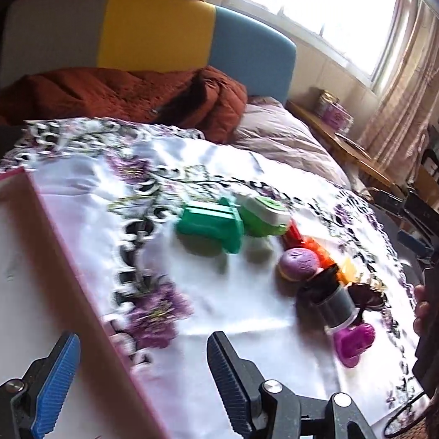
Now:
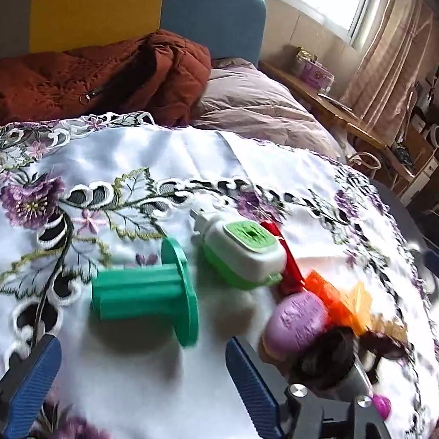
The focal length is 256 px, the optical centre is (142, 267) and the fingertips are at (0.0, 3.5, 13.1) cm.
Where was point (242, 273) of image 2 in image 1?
[265, 219]
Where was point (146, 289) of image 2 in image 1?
[213, 212]
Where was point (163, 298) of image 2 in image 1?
[221, 222]
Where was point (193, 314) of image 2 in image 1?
[239, 232]
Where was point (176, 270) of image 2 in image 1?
[229, 209]
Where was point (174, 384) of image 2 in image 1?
[225, 276]
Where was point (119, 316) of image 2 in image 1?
[194, 230]
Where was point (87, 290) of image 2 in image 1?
[174, 217]
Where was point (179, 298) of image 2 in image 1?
[231, 222]
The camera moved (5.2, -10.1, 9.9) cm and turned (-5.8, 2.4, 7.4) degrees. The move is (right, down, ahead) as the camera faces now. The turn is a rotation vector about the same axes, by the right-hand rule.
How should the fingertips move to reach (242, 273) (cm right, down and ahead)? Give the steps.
Same point in image 1: (265, 219)
Lens distortion: too large to triangulate
Depth by eye ≈ 16.3 cm
Right of the camera ≈ 6.7 cm
Down from the camera ≈ 0.4 cm
Offset = (right, down, depth) - fingertips = (6.7, 0.4, 16.3) - (0.0, 3.5, 13.1) = (6.7, -3.1, 3.2) cm
Would the fingertips close on that exact spot? no
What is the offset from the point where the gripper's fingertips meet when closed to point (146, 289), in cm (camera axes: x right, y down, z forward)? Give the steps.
Same point in image 1: (213, 212)
Lens distortion: small
Without the rotation = (213, 212) rotated by (5.8, -2.4, -7.4) degrees = (194, 177)
Disparity in y = 177 - 289 = -112 px
Pixels from centre = 177 - 267 = -90 px
Depth = (focal length × move down - pixels from centre × move ahead) / disparity = (256 × (-10.1) - (-90) × 9.9) / (-112) = (-2585.6 - (-891)) / (-112) = -1694.6 / (-112) = 15.1 cm
Right of the camera = (x - centre x) × depth / focal length = (146 - 142) × 15.1 / 256 = 0.2 cm
Down from the camera = (y - centre y) × depth / focal length = (289 - 267) × 15.1 / 256 = 1.3 cm
Offset = (right, down, depth) - fingertips = (0.2, 1.3, 15.1) - (0.0, 3.5, 13.1) = (0.2, -2.2, 2.0) cm
Would the fingertips close on that exact spot? no
